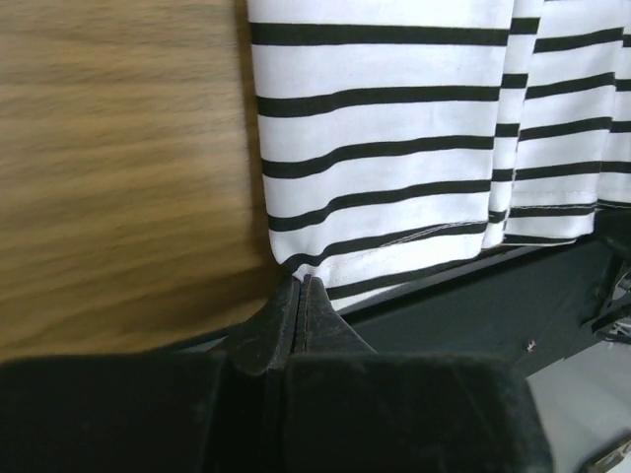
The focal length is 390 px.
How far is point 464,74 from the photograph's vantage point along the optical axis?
135 mm

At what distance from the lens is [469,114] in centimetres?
14.4

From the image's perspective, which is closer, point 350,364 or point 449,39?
point 350,364

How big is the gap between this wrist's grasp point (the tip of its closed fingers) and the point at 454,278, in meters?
0.11

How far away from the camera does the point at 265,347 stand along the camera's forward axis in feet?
0.27

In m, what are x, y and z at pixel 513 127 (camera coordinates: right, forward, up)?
(0.080, 0.157, 0.047)

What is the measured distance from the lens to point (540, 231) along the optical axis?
18.6 cm

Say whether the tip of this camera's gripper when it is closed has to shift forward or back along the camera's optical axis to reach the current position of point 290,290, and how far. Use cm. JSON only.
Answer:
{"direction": "back", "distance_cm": 2.4}

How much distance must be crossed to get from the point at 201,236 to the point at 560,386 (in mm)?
405

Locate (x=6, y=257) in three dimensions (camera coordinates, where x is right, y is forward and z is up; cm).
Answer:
(-8.5, 10.4, -0.4)

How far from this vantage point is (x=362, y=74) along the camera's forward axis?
0.392 feet

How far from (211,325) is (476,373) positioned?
129mm

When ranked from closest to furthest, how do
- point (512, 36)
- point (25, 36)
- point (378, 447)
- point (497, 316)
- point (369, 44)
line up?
point (378, 447) → point (25, 36) → point (369, 44) → point (512, 36) → point (497, 316)

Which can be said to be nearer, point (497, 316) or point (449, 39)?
point (449, 39)

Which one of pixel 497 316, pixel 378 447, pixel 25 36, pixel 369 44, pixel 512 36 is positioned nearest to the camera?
pixel 378 447

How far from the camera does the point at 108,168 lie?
106 millimetres

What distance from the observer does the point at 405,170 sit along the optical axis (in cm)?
14.5

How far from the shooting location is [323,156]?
0.412 feet

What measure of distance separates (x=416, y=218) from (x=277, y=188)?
6.2cm

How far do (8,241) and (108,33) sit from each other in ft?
0.20

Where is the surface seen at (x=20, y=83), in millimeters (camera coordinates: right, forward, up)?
(-70, 89, 37)

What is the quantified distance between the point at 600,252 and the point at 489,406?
1.049ft

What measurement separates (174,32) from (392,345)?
0.578ft

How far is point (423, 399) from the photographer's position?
31 millimetres

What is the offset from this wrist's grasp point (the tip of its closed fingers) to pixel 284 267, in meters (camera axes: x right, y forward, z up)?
(-0.007, -0.006, 0.007)

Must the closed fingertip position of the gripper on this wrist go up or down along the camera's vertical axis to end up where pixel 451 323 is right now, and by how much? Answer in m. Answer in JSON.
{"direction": "down", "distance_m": 0.032}
